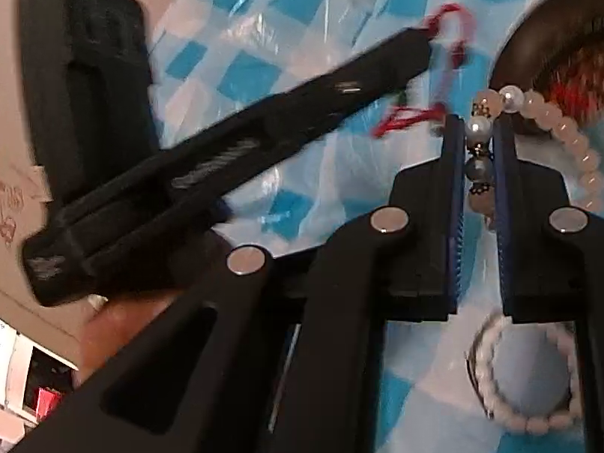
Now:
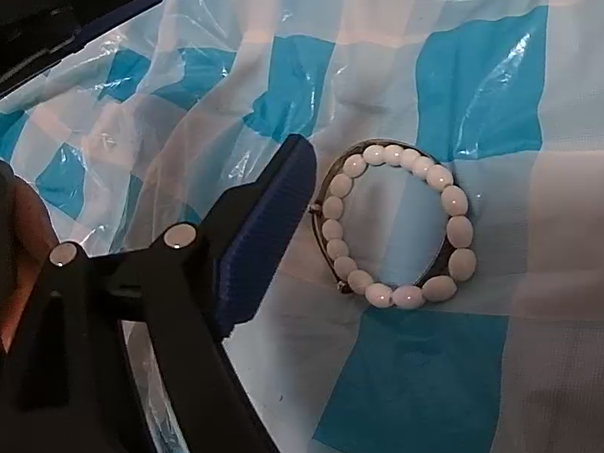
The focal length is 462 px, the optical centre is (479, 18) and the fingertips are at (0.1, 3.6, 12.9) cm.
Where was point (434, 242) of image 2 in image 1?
[560, 388]
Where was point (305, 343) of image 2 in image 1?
out of view
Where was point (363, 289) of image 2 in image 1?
[505, 418]
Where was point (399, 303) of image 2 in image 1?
[530, 430]
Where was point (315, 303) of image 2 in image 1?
[467, 425]
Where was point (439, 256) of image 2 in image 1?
[563, 398]
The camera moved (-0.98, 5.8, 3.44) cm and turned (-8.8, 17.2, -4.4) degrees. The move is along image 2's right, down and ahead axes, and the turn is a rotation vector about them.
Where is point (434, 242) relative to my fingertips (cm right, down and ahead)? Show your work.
Match in image 1: (560, 388)
Lens distortion: too large to triangulate
Depth by eye: about 13.4 cm
Right of the camera: about -1.4 cm
Down from the camera: about 7.1 cm
Offset = (right, down, depth) - fingertips = (-1.4, 7.1, 13.4) - (0.1, 3.6, 12.9) = (-1.5, 3.5, 0.5) cm
Between the fingers? no
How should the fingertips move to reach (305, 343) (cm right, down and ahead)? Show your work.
Match in image 1: out of view, so can't triangulate
Depth by eye: about 11.8 cm
Right of the camera: about -5.8 cm
Down from the camera: about 10.9 cm
Offset = (right, down, depth) - fingertips = (-5.8, 10.9, 11.8) - (0.1, 3.6, 12.9) = (-5.9, 7.3, -1.1) cm
Between the fingers? no
